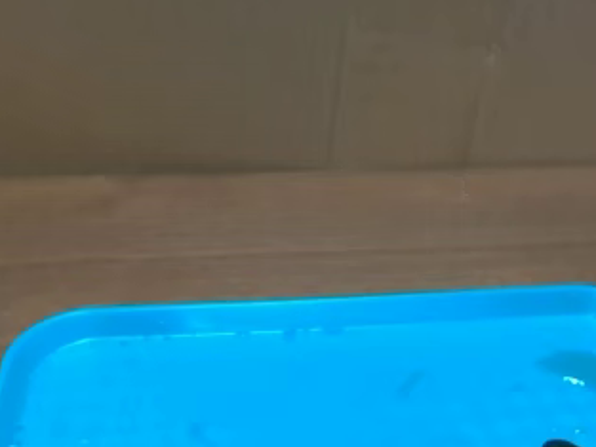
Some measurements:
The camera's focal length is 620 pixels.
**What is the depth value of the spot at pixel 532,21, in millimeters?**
The spot at pixel 532,21 sits about 601 millimeters away.

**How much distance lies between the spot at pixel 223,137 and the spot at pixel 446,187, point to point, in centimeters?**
Somewhere around 22.0 centimeters.

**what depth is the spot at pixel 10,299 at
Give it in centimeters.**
About 40.3 centimeters from the camera.

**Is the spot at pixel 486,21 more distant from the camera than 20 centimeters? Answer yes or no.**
Yes

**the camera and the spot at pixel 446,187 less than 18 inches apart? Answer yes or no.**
No

